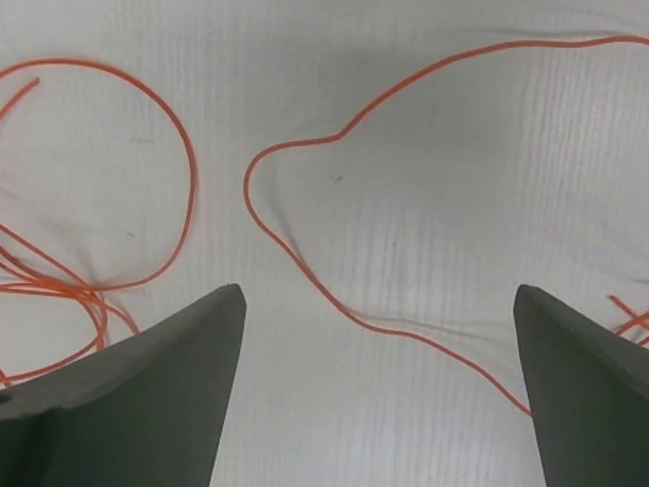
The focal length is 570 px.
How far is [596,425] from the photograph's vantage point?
9.1 centimetres

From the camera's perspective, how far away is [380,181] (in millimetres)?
230

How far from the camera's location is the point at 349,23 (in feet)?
0.700

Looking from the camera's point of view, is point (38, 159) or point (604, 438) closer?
point (604, 438)

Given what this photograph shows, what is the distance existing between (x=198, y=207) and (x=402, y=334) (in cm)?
10.5

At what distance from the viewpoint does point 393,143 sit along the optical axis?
0.224 m

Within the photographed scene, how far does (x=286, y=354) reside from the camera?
0.266 m

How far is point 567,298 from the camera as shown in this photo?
230 millimetres

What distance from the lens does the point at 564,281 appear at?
0.228 m

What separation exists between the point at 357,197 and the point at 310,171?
0.022 meters

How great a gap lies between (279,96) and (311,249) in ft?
0.214

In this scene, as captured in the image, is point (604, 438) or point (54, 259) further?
point (54, 259)

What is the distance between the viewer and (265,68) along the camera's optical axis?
225 mm

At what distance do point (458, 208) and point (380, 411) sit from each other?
0.345ft

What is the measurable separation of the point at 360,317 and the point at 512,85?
4.59 inches

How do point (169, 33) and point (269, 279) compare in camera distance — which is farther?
point (269, 279)

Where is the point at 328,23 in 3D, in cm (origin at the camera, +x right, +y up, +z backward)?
(0.2, 8.4, -21.5)

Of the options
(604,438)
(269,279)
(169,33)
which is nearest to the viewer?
(604,438)

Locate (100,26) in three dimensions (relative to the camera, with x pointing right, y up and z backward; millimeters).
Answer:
(-89, 87, -233)

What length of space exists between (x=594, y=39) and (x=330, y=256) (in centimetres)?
13.5

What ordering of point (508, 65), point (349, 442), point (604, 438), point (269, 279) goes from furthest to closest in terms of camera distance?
1. point (349, 442)
2. point (269, 279)
3. point (508, 65)
4. point (604, 438)

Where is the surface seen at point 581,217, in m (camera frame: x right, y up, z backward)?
(0.104, 0.011, -0.218)

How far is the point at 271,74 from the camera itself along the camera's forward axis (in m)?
0.225
